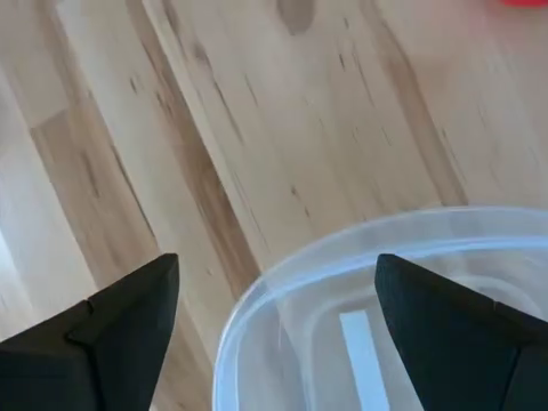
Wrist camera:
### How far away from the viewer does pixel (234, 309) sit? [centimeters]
18 cm

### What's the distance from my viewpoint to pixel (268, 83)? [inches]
7 in

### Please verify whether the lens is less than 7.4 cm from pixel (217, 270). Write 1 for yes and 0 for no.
0

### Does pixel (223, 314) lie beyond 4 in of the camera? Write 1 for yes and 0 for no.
1

